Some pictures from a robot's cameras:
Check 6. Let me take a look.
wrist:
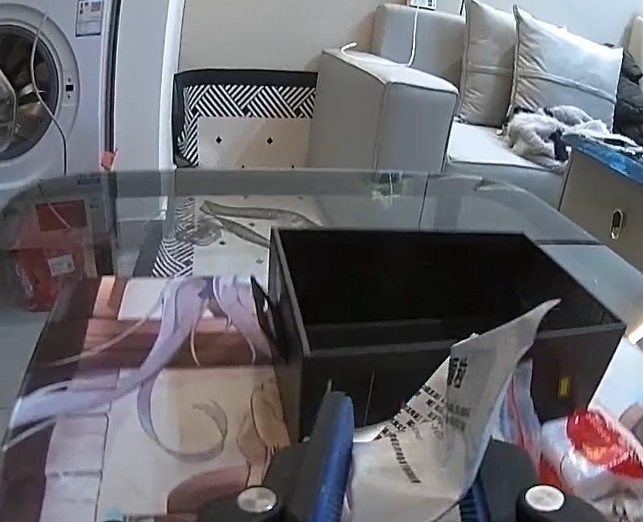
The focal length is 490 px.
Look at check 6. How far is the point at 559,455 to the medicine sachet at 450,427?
About 0.162 m
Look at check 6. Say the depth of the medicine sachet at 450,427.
About 0.091 m
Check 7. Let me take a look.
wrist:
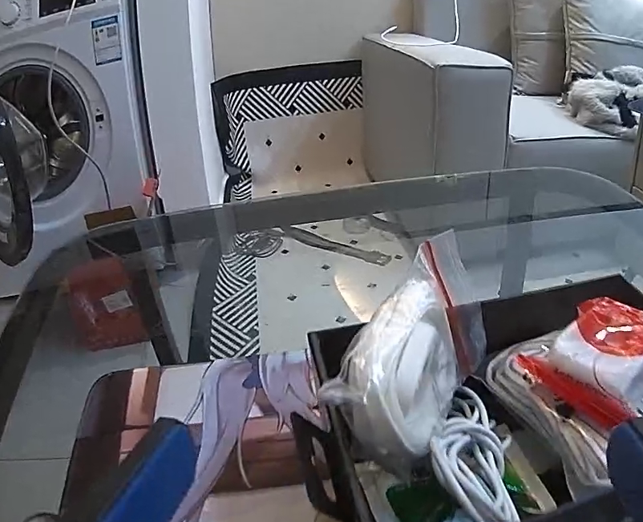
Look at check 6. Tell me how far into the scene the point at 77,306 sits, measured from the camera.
About 0.323 m
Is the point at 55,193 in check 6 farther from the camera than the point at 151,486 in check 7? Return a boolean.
True
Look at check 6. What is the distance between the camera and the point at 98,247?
About 0.405 m
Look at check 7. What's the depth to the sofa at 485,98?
About 0.972 m
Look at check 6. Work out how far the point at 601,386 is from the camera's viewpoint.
About 0.290 m
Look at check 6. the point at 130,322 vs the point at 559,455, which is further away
The point at 130,322
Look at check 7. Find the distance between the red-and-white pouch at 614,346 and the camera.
About 0.186 m
